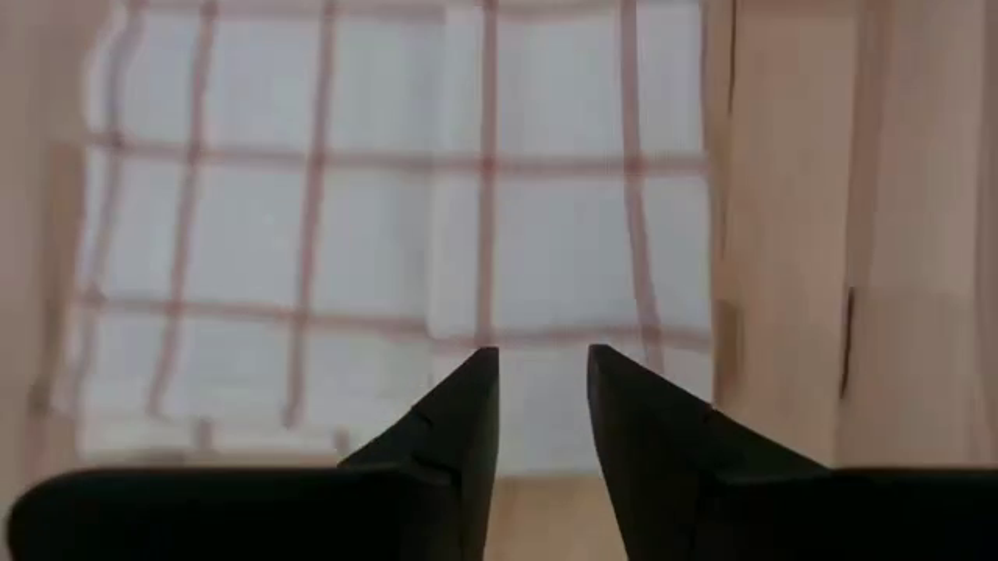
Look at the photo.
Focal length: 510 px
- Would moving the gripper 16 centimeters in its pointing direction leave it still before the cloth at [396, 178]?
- no
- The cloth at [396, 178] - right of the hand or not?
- no
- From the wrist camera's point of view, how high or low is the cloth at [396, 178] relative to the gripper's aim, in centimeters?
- I'd say 2.7 centimeters up.
